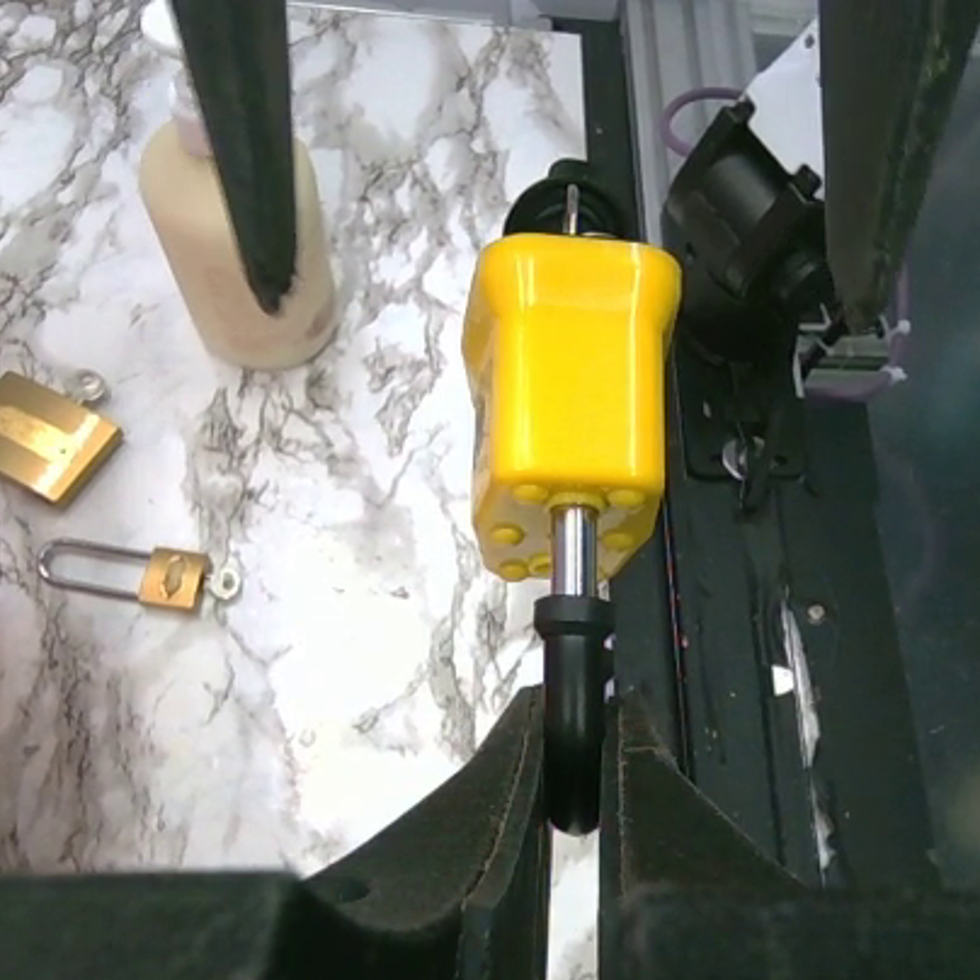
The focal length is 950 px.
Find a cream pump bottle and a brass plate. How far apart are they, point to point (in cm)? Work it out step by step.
Cream pump bottle: pixel (183, 192), depth ~ 41.2 cm
Brass plate: pixel (37, 437), depth ~ 47.0 cm
Difference across the image ~ 14.0 cm
Depth difference = 47.0 - 41.2 = 5.8 cm
Total distance = sqrt(difference across the image**2 + depth difference**2) = sqrt(14.0**2 + 5.8**2) = 15.2 cm
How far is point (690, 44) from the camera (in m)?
0.662
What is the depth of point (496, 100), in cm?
61.8
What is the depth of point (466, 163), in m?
0.596
